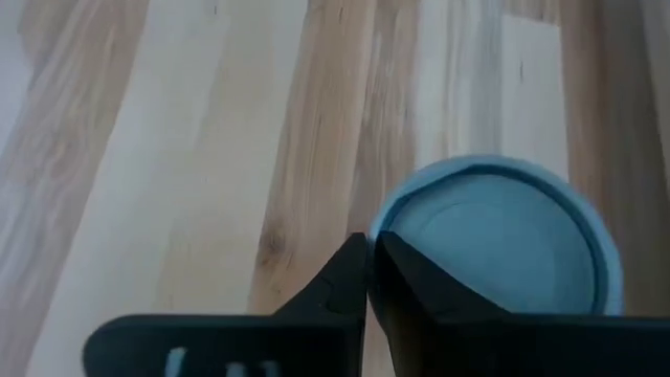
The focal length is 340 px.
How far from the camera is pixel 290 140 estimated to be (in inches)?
7.30

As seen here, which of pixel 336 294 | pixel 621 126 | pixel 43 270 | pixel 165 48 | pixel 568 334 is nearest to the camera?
pixel 568 334

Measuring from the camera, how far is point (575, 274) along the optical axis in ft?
0.350

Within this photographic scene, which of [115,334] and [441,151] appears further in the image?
[441,151]

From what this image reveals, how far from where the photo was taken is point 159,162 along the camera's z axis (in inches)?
6.84

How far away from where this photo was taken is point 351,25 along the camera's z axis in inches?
8.24

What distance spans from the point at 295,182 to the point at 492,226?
10.2 cm

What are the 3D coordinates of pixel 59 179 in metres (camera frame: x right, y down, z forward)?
(-0.137, -0.006, 0.166)

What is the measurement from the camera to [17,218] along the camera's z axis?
0.159 m

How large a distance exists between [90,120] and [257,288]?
12.3 cm

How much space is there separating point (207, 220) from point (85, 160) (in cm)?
6.9

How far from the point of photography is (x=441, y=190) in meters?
0.113

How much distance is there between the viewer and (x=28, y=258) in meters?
0.155

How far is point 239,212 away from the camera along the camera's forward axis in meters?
0.172

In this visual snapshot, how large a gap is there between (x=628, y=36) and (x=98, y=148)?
1.115ft

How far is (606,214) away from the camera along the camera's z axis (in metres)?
0.197

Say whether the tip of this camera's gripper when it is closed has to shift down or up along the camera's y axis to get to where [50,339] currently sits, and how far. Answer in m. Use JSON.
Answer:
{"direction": "down", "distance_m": 0.047}

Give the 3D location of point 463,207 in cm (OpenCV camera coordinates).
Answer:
(4.1, 0.6, 11.1)

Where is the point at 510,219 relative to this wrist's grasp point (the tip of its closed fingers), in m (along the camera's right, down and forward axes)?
(0.045, -0.009, 0.001)

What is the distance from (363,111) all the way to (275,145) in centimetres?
5.4

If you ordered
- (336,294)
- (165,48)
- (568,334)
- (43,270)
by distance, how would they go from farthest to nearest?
(165,48) > (43,270) > (336,294) > (568,334)

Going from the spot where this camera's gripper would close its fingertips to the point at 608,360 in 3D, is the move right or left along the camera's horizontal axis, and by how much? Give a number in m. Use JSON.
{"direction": "right", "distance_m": 0.018}

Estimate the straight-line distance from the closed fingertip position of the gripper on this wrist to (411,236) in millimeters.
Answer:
14

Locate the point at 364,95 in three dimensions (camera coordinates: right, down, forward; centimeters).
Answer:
(1.5, -5.5, 19.8)

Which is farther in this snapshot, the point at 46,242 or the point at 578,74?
the point at 578,74

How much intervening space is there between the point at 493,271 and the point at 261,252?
0.107 metres

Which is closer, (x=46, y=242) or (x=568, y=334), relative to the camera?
(x=568, y=334)
